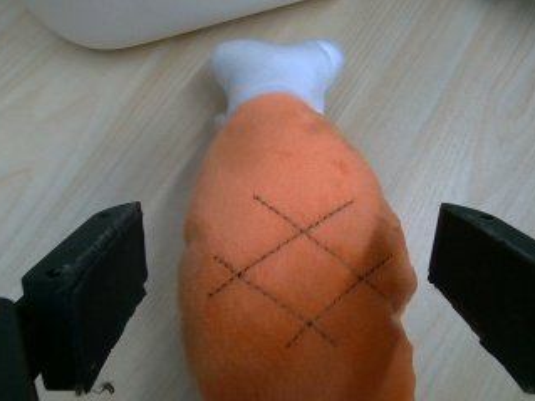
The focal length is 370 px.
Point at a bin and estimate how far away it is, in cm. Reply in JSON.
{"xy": [136, 20], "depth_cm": 14.4}
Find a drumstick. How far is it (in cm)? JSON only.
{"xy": [296, 250], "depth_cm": 10.2}
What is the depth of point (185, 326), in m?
0.107
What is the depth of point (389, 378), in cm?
9.8
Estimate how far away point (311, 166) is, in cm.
11.3
